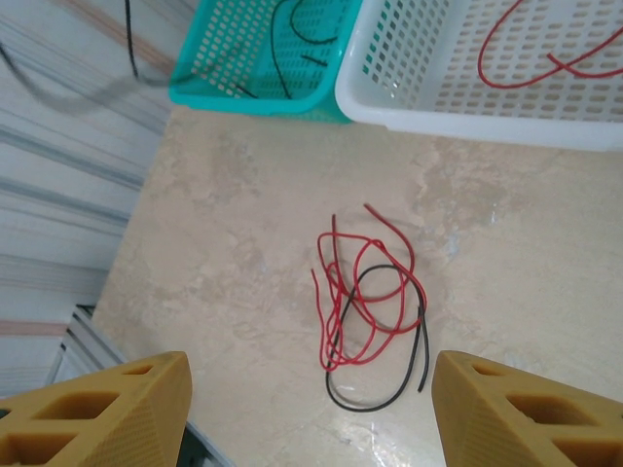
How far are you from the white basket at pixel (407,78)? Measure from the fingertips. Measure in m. It measures 0.343 metres.
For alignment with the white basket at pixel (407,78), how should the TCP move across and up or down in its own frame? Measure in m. Move the gripper 0.090 metres to the right and 0.038 metres up.
